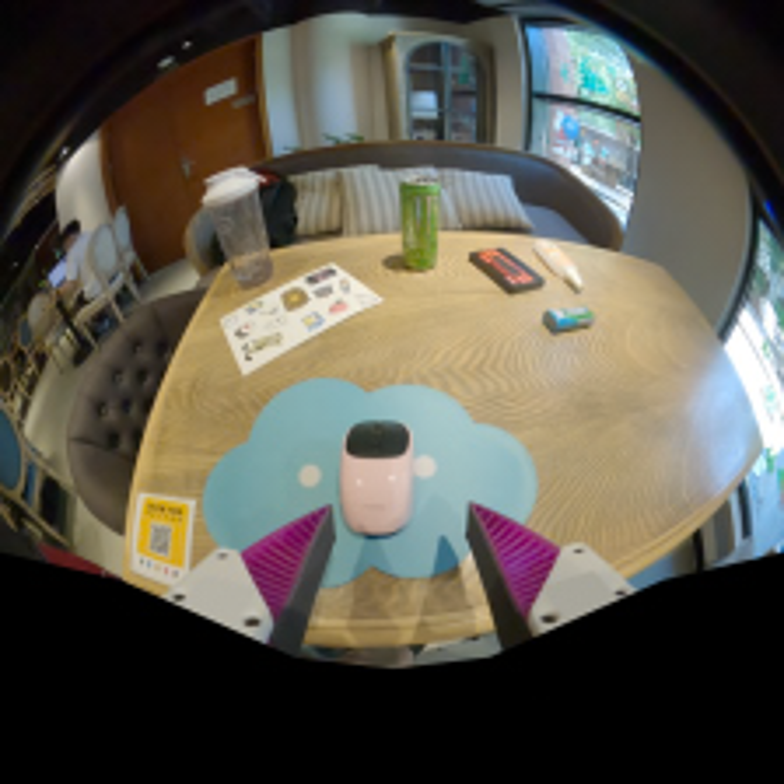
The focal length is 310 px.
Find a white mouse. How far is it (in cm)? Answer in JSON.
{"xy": [376, 460], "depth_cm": 23.6}
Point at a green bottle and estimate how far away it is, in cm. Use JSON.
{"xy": [421, 201], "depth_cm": 36.9}
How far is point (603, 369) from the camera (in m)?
0.332
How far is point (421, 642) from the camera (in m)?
0.175
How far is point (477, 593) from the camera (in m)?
0.198
